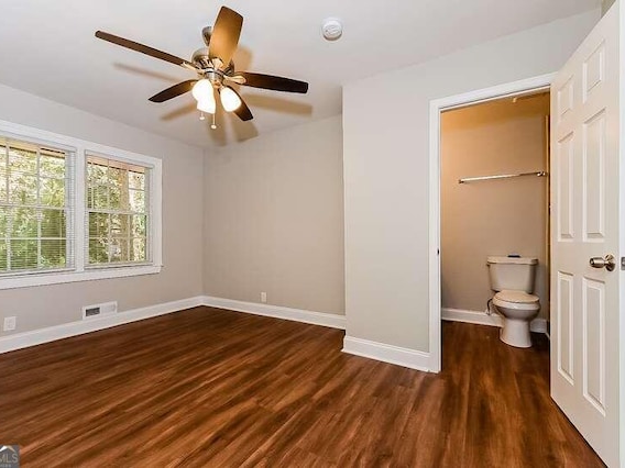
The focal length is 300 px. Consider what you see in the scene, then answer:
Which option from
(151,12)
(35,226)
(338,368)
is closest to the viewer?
(151,12)

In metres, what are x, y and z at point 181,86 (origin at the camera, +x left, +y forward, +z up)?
(0.93, 2.09, 1.04)

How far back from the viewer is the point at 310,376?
2.32 meters

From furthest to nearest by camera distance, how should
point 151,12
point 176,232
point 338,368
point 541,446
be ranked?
1. point 176,232
2. point 338,368
3. point 151,12
4. point 541,446

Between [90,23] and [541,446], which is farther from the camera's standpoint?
[90,23]

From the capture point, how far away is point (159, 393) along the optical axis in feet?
6.67

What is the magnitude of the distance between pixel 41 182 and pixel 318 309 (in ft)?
10.9

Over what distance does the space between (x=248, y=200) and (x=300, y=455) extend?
3.35 m

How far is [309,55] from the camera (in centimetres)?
238

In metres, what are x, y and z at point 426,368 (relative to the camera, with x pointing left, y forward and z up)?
(-0.90, 2.43, -1.07)

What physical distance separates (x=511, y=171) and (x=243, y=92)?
308cm

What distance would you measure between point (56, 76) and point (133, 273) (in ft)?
7.36

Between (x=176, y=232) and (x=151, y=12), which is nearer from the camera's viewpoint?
(x=151, y=12)

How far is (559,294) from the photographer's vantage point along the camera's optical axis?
1899mm

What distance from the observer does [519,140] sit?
352 centimetres

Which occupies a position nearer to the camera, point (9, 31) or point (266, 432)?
point (266, 432)

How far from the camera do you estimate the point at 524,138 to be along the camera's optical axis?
350 cm

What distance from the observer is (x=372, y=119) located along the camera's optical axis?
272 centimetres

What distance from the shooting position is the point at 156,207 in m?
4.09

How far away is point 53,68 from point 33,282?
203 cm

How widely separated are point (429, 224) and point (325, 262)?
151 cm

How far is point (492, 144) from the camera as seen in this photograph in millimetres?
3641

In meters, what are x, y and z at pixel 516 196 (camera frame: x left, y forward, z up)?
(-2.32, 3.53, 0.43)
